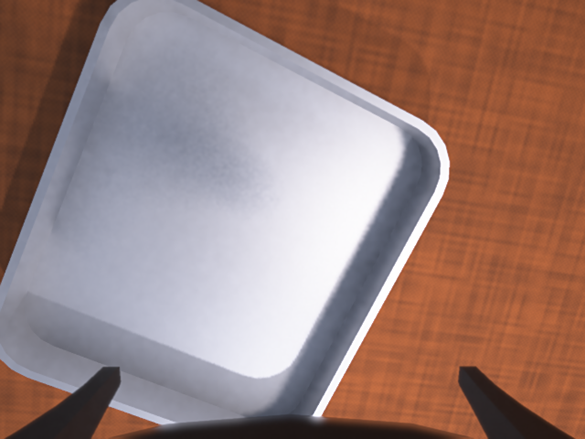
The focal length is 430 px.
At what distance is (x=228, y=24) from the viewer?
138mm

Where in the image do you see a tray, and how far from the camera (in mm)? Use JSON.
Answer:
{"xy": [213, 221], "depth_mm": 170}

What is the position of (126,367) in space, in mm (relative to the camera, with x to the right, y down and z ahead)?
(-70, 63, 180)

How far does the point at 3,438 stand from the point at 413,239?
0.641 ft

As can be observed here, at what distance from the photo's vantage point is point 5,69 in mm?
155

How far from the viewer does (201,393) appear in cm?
18.6

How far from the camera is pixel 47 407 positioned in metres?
0.185

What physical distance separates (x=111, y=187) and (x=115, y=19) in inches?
2.37

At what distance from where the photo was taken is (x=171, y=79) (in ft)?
0.517

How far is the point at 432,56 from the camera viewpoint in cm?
16.6

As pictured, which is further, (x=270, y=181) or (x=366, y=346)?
(x=366, y=346)

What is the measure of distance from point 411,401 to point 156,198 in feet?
0.482

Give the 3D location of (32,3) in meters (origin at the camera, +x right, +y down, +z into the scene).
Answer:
(-0.093, -0.077, 0.151)

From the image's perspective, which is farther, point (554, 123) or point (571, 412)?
point (571, 412)

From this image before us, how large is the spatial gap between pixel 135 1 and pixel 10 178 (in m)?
0.084

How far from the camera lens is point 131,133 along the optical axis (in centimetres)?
16.1

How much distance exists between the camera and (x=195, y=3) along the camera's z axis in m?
0.136
